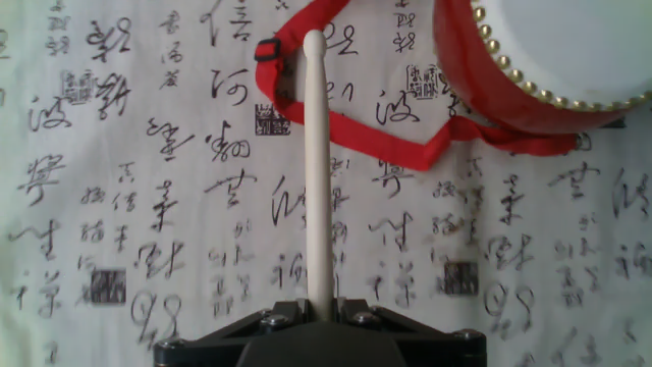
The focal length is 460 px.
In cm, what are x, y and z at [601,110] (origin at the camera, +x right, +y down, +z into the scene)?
(18.3, -4.6, 31.0)

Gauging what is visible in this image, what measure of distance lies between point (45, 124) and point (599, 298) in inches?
20.00

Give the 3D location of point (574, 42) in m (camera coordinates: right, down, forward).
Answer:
(0.158, -0.088, 0.298)

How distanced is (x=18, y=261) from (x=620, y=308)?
1.722ft

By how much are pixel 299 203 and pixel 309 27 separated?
15.6 centimetres

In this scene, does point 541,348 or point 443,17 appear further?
point 541,348

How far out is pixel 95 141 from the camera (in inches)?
15.91

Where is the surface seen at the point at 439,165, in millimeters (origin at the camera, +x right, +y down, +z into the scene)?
(98, -12, 409)

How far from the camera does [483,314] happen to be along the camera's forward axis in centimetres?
40.3

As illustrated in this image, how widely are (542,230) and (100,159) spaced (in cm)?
39.3

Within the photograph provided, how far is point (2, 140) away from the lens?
1.322 ft

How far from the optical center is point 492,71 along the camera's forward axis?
1.028ft

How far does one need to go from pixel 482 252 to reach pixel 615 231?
0.392 ft

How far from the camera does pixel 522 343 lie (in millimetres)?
402

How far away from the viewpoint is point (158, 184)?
1.328 ft

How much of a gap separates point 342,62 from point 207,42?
12.2cm

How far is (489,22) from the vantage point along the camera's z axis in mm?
301

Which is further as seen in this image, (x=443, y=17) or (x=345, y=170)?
(x=345, y=170)

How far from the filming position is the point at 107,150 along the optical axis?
0.404m

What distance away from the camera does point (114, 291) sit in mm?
400
